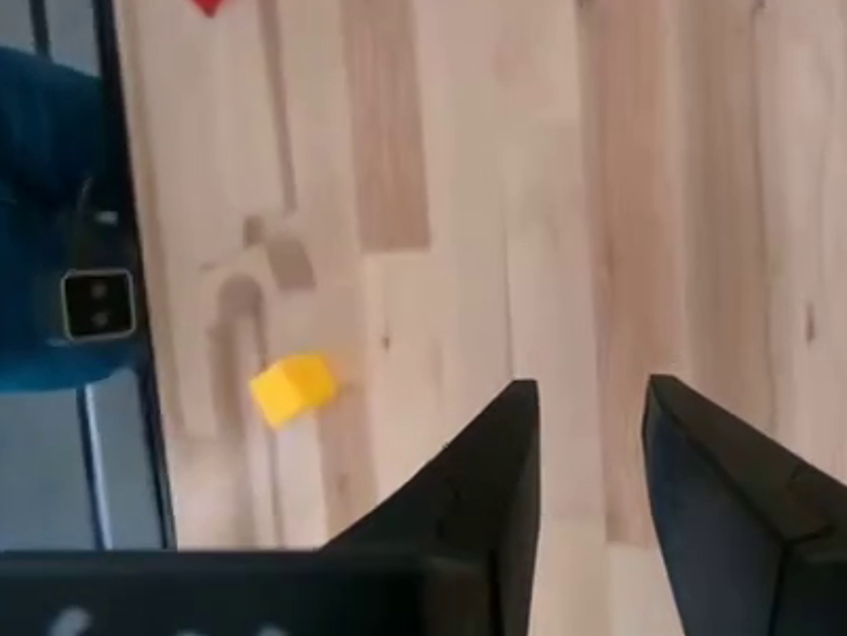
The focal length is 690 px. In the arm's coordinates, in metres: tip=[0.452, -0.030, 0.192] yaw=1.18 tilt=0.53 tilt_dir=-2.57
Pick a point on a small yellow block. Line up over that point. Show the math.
Small yellow block: at (292, 389)
Where the gripper would land: (756, 309)
Gap right in the picture ~ -0.234 m
Gap up in the picture ~ -0.052 m
Picture right, in the arm's axes = (cos(yaw), sin(yaw)) = (cos(1.18), sin(1.18)) = (0.381, 0.925)
Picture up, in the arm's axes = (-sin(yaw), cos(yaw)) = (-0.925, 0.381)
Move = gap right * picture right + gap up * picture up = -0.234 * (0.381, 0.925) + (-0.052) * (-0.925, 0.381) = (-0.041, -0.236) m
Goal = tip + move = (0.452, -0.030) + (-0.041, -0.236) = (0.411, -0.266) m
Distance to move = sqrt((-0.041)**2 + (-0.236)**2) = 0.240 m
Lined up already (within 0.02 m)? 0.240 >= 0.02, so no
